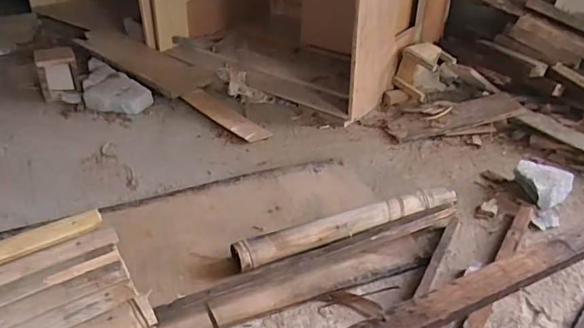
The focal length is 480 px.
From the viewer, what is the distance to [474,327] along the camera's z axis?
2.949 ft

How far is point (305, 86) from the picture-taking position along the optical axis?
67.87 inches

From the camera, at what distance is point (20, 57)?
209.8 cm

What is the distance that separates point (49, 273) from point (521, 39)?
1.587 meters

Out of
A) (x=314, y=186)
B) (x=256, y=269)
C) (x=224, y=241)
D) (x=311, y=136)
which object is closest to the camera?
(x=256, y=269)

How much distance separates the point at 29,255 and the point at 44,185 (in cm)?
88.7

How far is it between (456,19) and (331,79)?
0.588 metres

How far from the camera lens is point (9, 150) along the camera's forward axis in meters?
1.493

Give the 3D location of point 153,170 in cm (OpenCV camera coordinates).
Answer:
(-39.8, 1.9, 137.5)

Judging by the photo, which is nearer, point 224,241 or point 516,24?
point 224,241

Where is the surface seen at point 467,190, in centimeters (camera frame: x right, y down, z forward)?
(46.7, 7.1, 126.7)

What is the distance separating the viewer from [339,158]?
1.390m

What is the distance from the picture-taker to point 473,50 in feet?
6.144

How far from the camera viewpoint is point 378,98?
1617 mm

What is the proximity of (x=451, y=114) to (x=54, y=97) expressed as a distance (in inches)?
54.48

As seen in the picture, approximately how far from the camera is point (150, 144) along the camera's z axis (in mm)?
1485

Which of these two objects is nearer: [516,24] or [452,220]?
[452,220]

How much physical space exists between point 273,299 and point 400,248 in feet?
1.048

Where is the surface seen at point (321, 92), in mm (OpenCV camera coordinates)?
(105, -255, 1693)

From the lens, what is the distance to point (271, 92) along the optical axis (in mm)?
1715

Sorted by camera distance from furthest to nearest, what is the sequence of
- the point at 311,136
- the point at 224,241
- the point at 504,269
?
the point at 311,136 > the point at 224,241 > the point at 504,269

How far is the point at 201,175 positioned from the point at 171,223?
0.738ft

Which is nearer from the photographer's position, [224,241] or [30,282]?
[30,282]
